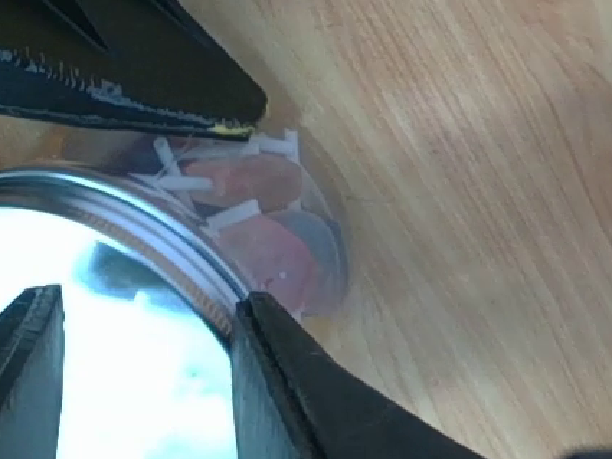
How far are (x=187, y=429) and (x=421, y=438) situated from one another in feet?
0.267

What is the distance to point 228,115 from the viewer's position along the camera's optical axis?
182 mm

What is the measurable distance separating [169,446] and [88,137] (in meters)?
0.068

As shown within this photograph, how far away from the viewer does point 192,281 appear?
15.3 centimetres

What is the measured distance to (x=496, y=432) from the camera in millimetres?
231

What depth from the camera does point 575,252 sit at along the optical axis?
202mm

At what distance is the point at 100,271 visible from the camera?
0.502 ft

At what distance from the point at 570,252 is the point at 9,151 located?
5.22 inches

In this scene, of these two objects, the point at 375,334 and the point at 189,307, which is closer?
the point at 189,307

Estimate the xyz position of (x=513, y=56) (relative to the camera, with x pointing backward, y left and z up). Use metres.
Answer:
(-0.185, -0.038, 0.033)

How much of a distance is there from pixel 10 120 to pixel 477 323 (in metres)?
0.120

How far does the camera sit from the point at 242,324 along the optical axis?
12.7 centimetres

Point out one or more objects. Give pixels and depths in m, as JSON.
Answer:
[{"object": "jar", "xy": [297, 241], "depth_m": 0.189}]

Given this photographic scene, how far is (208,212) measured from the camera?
166 mm

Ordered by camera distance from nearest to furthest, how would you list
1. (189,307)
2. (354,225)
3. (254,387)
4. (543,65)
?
1. (254,387)
2. (189,307)
3. (543,65)
4. (354,225)

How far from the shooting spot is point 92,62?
158mm

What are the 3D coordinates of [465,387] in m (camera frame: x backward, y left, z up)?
(-0.226, -0.036, -0.037)
